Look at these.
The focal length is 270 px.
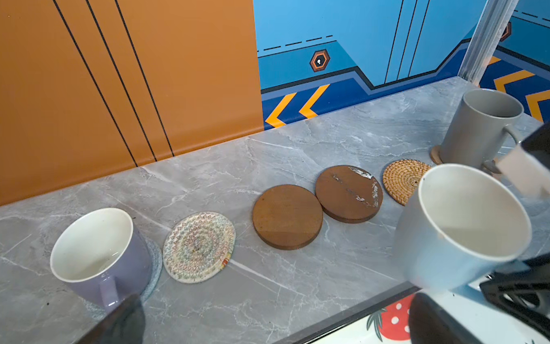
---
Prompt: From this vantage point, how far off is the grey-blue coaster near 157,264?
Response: ~15.5 in

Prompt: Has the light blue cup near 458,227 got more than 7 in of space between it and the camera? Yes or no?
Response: Yes

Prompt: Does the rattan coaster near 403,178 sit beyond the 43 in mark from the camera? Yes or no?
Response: No

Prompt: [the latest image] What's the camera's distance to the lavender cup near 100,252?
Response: ~14.8 in

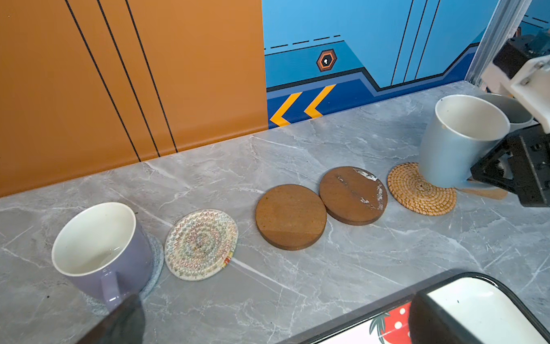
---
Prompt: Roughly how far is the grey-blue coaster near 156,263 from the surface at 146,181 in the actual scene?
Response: ~6.3 in

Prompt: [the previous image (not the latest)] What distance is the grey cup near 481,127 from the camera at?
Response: ~15.9 in

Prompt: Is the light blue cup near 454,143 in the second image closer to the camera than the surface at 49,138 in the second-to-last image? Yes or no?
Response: Yes

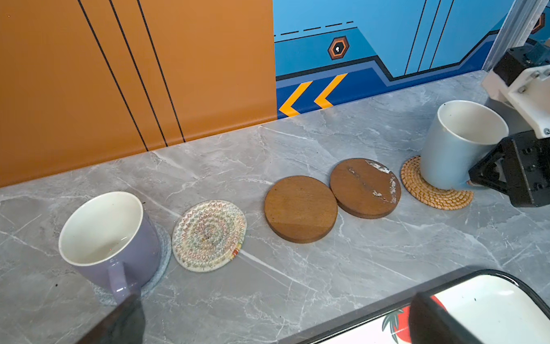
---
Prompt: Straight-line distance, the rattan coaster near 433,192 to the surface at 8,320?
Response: ~23.1 in

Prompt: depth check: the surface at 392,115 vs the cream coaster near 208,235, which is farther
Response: The surface at 392,115

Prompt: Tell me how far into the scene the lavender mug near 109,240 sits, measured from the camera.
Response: ~14.3 in

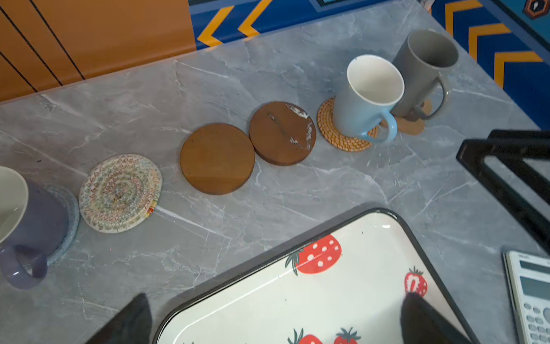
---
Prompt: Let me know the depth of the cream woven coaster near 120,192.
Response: ~14.9 in

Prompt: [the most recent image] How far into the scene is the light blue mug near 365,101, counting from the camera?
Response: ~14.0 in

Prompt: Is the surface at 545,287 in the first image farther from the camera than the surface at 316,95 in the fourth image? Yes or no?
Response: No

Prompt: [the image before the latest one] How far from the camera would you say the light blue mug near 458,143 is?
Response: ~13.2 in

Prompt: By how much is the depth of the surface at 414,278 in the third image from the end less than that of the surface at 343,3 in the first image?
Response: 5.3 in

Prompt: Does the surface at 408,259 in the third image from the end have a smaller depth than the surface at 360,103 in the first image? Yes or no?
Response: Yes

